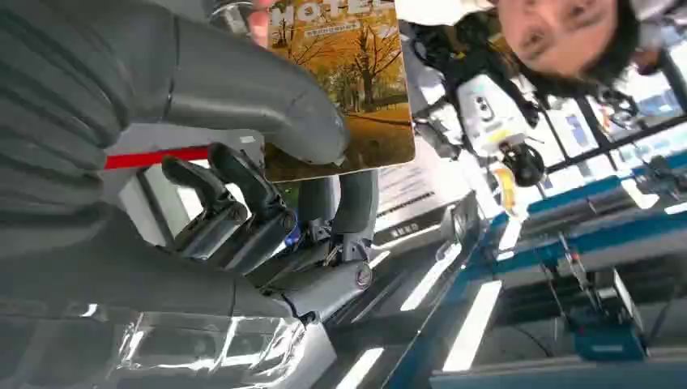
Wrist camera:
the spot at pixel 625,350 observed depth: 45 inches
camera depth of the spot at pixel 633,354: 45 inches
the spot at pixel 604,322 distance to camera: 48 inches
